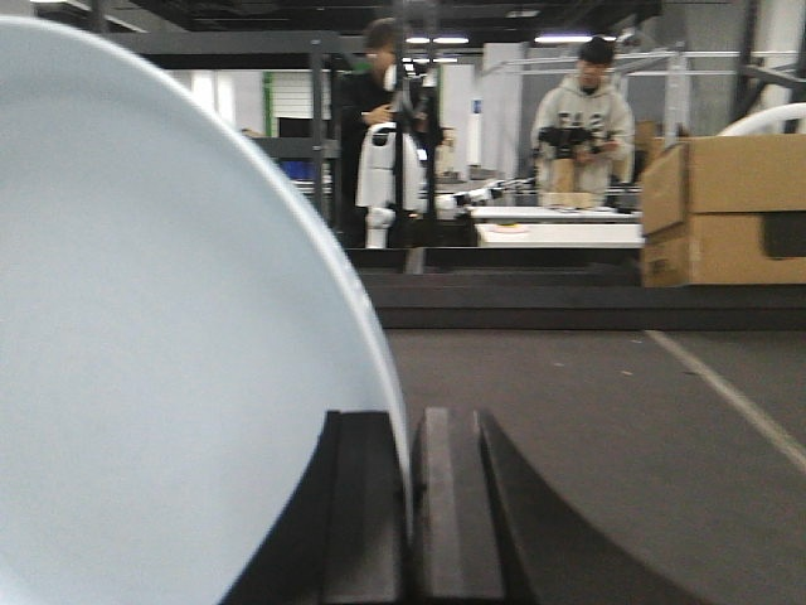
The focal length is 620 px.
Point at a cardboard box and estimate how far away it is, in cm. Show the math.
Location: (723, 198)
Edges: (722, 137), (725, 283)
Span in the image = √((725 - 722)² + (283 - 137)²) = 146 px
Real span ≈ 27.4 cm
Depth = focal length · real span / span in the image = 620 · 27.4 / 146 = 116.4 cm
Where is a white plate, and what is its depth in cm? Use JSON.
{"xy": [189, 322], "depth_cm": 14.1}
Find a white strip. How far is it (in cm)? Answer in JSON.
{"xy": [739, 402], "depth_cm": 86.3}
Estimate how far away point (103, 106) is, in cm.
13.3
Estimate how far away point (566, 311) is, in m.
1.214
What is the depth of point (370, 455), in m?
0.096
